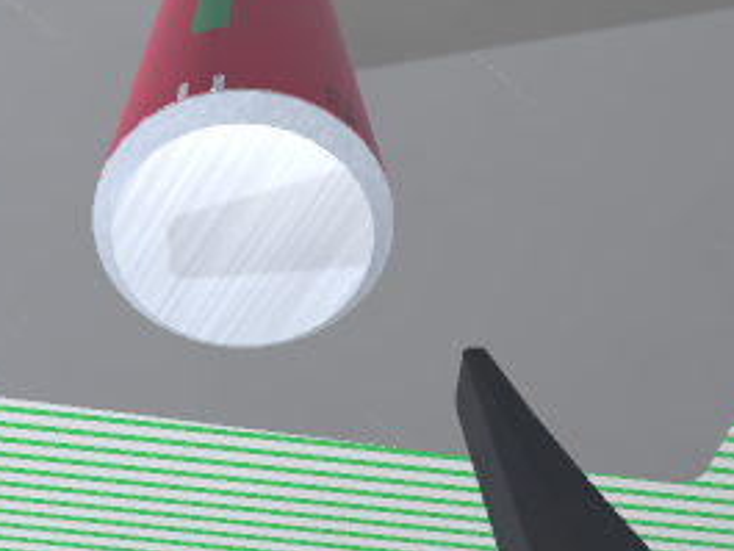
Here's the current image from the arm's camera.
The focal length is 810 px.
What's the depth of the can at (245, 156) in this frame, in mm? About 129 mm.
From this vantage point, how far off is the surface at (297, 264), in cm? About 14.3 cm.
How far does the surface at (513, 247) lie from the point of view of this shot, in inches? About 12.3 in.
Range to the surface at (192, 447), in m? About 0.354 m.
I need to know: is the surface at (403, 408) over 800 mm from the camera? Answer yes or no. No.
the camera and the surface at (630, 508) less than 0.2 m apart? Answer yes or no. No.
